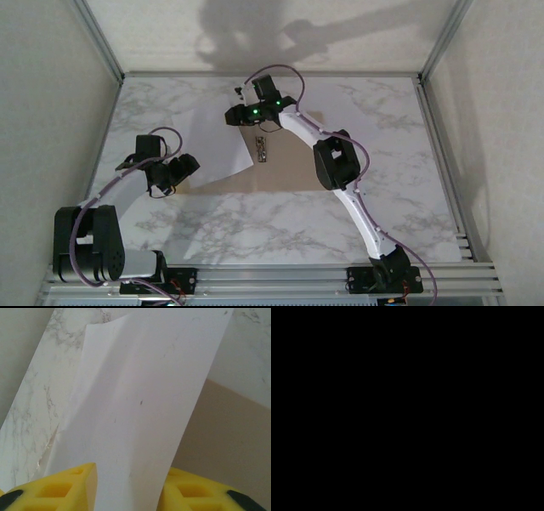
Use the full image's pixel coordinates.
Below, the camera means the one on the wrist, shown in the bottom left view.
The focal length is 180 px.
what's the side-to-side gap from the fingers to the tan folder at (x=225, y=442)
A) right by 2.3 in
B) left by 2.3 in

A

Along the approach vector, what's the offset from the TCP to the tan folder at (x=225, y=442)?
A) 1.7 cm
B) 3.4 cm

A

